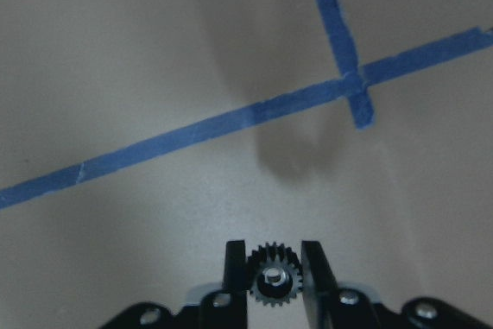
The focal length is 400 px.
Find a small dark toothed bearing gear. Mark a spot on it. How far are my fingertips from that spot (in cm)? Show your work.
Where the fingertips would meet: pixel (274, 269), depth ≈ 16.0 cm
Small dark toothed bearing gear: pixel (274, 268), depth ≈ 15.1 cm
Forward = object depth - fingertip depth = 15.1 - 16.0 = -0.9 cm
Right of the fingertips ≈ 0.0 cm
Down from the fingertips ≈ -0.4 cm
Straight-line distance = √(forward² + right² + down²) = √((-0.9)² + 0.0² + (-0.4)²) = 1.0 cm
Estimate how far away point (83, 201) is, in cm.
20.3
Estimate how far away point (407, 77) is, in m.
0.172
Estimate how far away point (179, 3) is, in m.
0.171
